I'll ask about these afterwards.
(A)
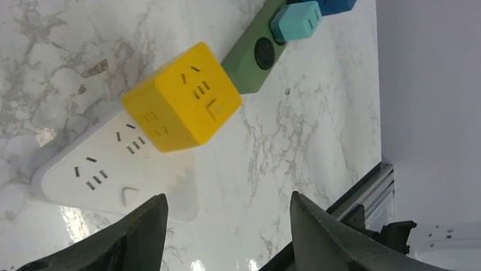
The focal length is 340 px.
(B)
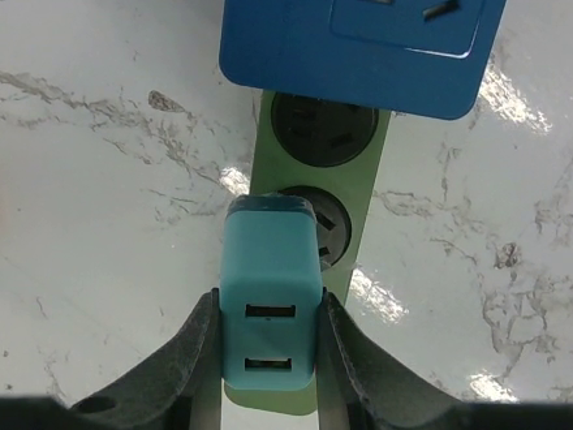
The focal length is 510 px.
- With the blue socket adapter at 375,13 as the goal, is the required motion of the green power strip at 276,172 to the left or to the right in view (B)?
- right
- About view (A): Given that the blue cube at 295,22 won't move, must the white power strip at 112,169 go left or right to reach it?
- right
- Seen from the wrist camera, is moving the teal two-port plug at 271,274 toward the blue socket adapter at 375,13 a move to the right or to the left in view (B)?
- right
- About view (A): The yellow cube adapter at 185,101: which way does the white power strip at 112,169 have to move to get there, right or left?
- right
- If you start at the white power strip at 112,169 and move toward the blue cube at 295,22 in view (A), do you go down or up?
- up
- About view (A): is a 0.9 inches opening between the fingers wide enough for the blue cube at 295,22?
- no
